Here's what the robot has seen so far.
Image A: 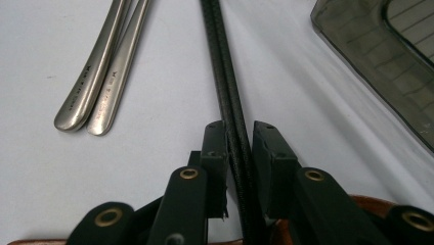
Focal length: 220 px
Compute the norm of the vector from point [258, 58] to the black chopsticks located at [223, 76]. ~3 centimeters
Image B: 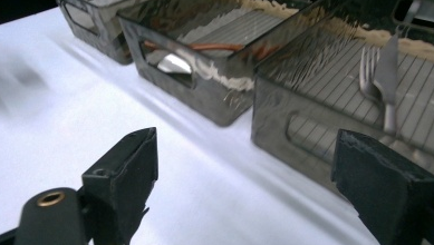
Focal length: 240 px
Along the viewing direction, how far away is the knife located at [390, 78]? ~27 centimeters
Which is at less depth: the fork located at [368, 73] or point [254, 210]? Point [254, 210]
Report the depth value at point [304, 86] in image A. ~12 centimeters
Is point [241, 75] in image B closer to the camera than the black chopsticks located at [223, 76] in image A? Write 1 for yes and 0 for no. 0
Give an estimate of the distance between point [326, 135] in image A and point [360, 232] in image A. ~7 centimeters
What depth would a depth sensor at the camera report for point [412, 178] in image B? ~6 centimeters
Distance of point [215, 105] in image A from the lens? ~11 centimeters
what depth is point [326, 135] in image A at ~11 centimeters
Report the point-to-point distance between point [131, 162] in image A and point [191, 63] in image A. ~7 centimeters
